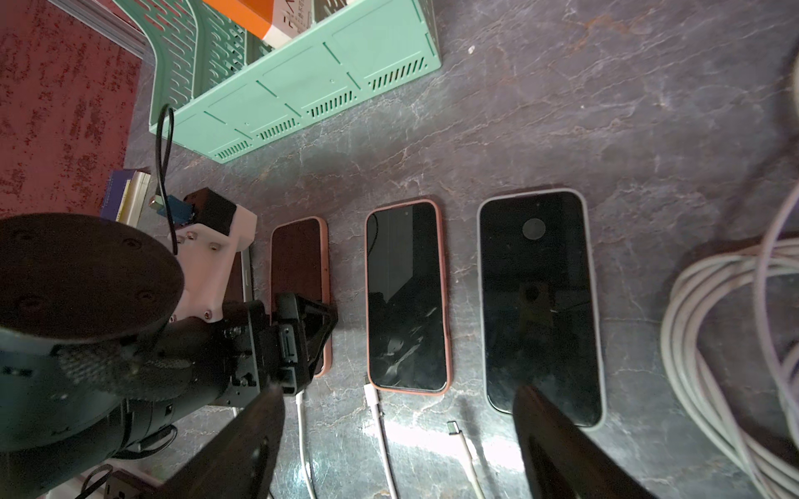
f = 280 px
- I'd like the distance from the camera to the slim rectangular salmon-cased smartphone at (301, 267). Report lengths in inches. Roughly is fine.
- about 12 inches
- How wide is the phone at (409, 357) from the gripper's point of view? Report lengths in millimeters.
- about 74 millimeters
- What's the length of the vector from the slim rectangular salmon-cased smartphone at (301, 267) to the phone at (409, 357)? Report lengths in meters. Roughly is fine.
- about 0.15 meters
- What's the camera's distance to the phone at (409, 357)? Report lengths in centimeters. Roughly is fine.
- about 23 centimeters
